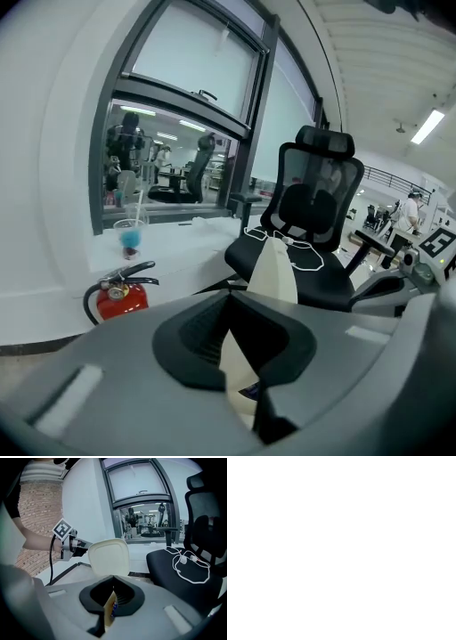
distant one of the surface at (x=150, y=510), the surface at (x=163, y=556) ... The surface at (x=150, y=510)
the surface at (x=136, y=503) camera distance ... 0.596 m
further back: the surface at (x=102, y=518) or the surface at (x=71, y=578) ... The surface at (x=71, y=578)
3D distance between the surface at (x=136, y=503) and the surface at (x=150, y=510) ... 0.227 m
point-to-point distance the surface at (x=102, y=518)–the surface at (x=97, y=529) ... 0.164 m
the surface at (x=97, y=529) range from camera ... 0.639 m
